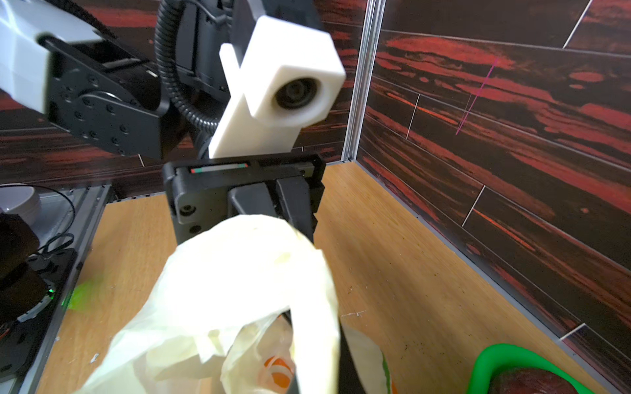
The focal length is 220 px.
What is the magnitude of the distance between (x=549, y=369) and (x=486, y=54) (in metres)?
0.456

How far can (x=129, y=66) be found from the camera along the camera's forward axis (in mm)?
173

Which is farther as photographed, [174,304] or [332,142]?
[332,142]

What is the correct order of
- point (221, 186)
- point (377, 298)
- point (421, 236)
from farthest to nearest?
1. point (421, 236)
2. point (377, 298)
3. point (221, 186)

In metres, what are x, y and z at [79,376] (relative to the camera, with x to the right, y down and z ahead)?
(-0.311, 0.218, 0.283)

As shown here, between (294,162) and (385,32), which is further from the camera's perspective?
(385,32)

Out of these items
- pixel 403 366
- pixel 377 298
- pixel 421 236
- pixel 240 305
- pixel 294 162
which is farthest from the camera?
pixel 421 236

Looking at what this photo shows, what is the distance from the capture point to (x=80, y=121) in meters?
0.160

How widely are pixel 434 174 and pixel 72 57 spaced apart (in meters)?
0.606

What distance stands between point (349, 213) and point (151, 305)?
510 millimetres

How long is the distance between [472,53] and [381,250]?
16.19 inches

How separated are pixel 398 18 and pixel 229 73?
65.2cm

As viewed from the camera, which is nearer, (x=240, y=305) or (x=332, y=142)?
(x=240, y=305)

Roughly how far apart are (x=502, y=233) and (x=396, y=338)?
293mm

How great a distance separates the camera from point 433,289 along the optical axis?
1.400ft

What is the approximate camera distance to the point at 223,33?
0.412 ft

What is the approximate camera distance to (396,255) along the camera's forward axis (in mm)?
486

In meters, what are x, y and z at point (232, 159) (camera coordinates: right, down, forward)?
(-0.054, -0.020, 0.133)

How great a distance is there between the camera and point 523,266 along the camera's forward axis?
0.418 m

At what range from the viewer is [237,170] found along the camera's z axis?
128 mm

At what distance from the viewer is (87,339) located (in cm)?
31.4

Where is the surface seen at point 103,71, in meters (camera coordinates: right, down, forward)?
(-0.150, -0.079, 0.151)

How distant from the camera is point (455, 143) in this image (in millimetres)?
488
